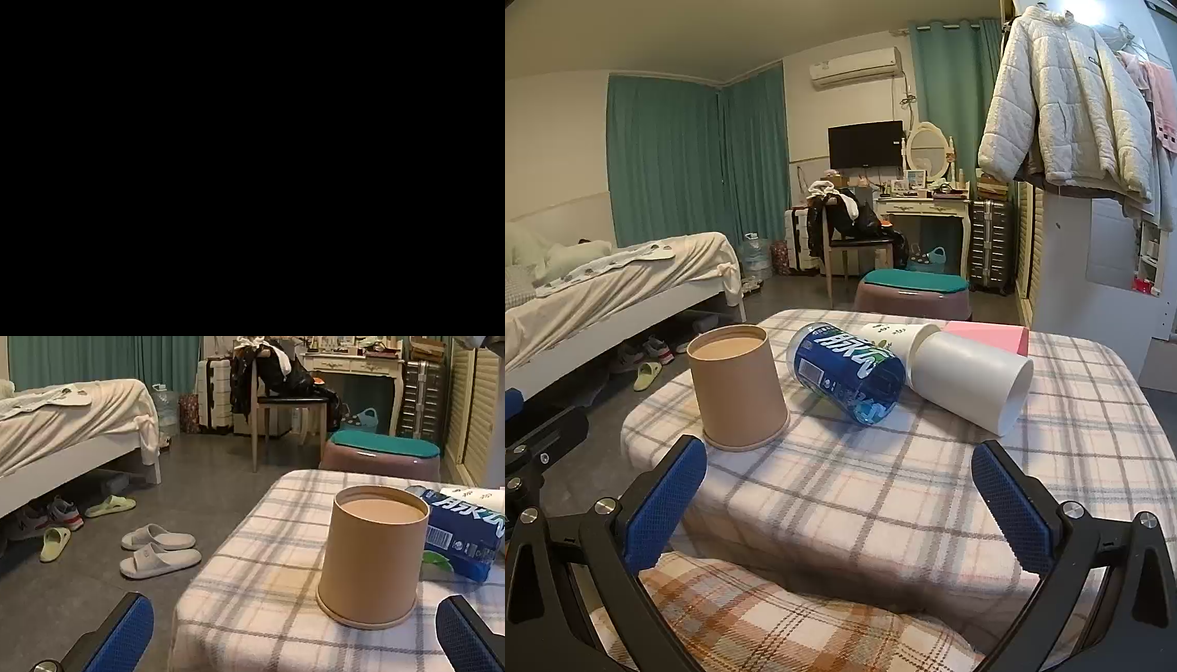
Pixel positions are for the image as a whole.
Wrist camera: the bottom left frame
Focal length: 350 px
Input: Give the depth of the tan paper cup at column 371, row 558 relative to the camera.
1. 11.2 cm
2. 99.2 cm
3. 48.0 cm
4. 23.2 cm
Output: 4
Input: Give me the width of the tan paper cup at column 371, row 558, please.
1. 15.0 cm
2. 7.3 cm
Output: 2
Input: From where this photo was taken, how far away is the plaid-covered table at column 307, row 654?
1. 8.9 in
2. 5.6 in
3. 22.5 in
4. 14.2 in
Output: 1
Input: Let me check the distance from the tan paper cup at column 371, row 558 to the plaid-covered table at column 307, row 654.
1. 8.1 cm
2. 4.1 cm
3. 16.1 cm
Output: 1
